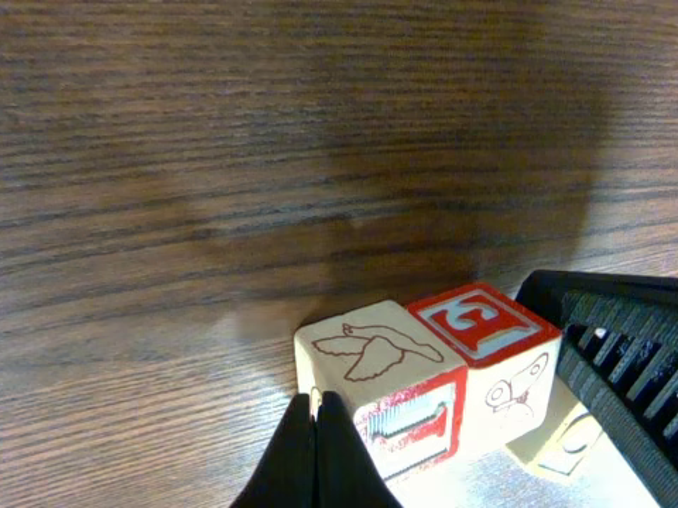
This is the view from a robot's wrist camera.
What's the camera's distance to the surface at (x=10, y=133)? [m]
0.074 metres

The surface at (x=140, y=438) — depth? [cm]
10.8 centimetres

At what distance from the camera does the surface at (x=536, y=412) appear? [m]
0.121 metres

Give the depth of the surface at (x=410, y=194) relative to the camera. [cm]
11.5 centimetres

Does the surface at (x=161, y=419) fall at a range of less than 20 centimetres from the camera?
Yes

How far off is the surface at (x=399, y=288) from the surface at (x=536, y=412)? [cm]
4.8 centimetres

